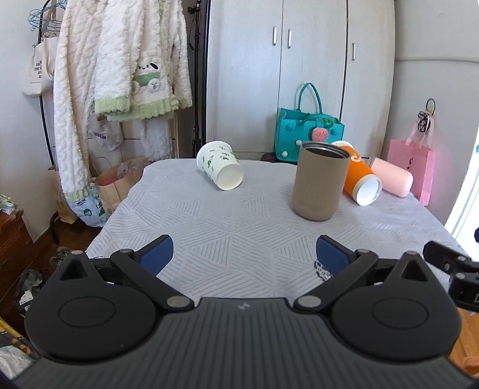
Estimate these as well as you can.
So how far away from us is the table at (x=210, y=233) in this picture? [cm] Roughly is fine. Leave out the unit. 29
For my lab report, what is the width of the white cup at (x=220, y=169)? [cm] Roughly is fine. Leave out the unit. 6
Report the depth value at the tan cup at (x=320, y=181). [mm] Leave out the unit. 292
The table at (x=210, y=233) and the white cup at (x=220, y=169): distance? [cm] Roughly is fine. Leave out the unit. 12
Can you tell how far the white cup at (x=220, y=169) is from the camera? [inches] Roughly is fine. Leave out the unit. 14
